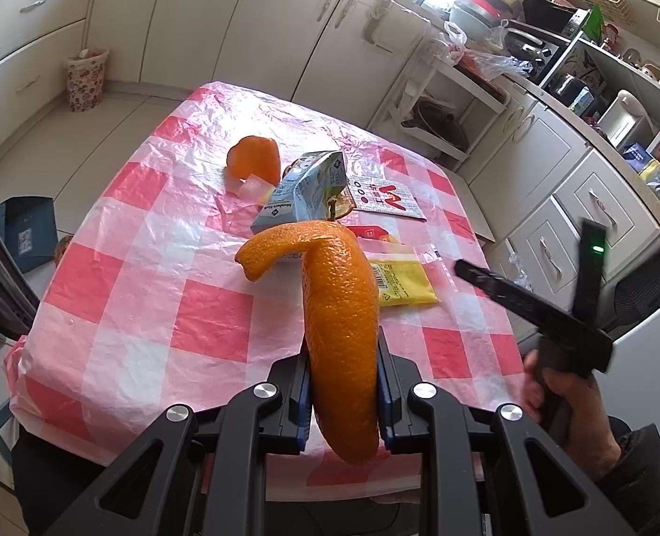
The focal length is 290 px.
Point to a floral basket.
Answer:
(85, 78)

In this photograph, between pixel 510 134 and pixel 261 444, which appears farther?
pixel 510 134

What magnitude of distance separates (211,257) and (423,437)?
0.207 metres

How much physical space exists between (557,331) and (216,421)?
0.213 metres

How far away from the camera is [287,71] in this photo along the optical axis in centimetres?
98.4

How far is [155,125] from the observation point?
90.8 centimetres

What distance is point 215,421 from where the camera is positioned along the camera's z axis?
7.1 cm

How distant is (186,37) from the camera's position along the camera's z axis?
0.790 meters

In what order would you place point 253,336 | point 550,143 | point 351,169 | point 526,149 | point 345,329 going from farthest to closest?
point 526,149 > point 550,143 > point 351,169 > point 253,336 > point 345,329

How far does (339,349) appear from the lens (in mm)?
88

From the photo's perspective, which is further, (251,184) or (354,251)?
(251,184)

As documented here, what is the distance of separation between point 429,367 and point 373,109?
3.899 feet

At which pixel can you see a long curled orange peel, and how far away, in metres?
(337, 313), 0.092 metres

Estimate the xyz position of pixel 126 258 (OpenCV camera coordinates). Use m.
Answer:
(-0.159, -0.006, 0.185)

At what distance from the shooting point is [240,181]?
29.2 centimetres

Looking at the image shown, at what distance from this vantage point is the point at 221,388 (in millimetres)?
167

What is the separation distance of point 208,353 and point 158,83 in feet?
4.434

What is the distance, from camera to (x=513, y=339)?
32.1cm

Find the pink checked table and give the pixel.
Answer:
(163,295)

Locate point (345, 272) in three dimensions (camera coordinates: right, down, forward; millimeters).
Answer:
(5, 1, 99)
